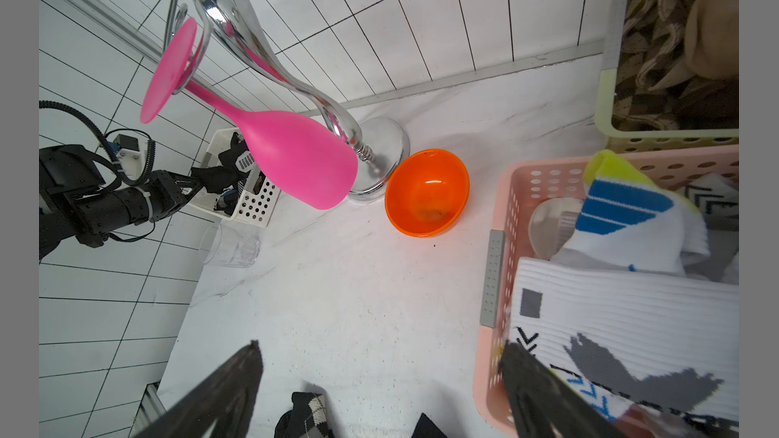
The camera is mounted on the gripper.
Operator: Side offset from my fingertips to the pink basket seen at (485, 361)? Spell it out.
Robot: eighty-seven millimetres to the right
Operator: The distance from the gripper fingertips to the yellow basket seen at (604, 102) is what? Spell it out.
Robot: two hundred sixty-nine millimetres
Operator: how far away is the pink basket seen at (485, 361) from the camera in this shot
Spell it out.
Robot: two hundred millimetres
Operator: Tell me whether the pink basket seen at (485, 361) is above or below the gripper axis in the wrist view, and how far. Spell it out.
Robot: ninety-nine millimetres down
